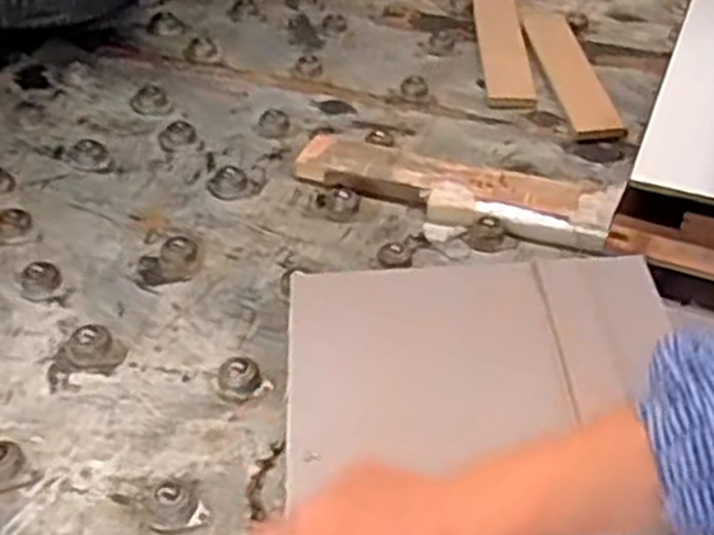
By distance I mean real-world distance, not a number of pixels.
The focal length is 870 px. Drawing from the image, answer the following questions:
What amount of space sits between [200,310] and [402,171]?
0.21 m

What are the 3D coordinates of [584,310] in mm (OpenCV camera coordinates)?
(158, 30, 582)

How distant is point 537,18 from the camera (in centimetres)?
99.6

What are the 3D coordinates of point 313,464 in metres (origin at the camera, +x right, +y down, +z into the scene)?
(-0.023, 0.113, 0.501)

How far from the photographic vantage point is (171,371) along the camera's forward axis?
2.028 ft

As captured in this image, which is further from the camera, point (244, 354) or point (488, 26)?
point (488, 26)

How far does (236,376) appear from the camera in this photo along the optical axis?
59.5cm

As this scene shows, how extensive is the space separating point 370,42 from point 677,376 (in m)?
0.70

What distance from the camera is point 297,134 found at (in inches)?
32.76

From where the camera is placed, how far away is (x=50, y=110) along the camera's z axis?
868 millimetres

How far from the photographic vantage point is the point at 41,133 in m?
0.84

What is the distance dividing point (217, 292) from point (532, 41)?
0.49m

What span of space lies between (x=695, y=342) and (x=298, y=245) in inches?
16.09

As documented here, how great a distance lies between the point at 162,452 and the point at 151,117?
39.1cm

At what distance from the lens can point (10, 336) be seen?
653 mm

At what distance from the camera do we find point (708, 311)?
24.53 inches

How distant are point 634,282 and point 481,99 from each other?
0.33 metres

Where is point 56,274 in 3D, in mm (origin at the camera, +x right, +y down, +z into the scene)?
(-217, 6, 684)

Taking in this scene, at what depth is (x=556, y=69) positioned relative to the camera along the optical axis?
2.963 ft
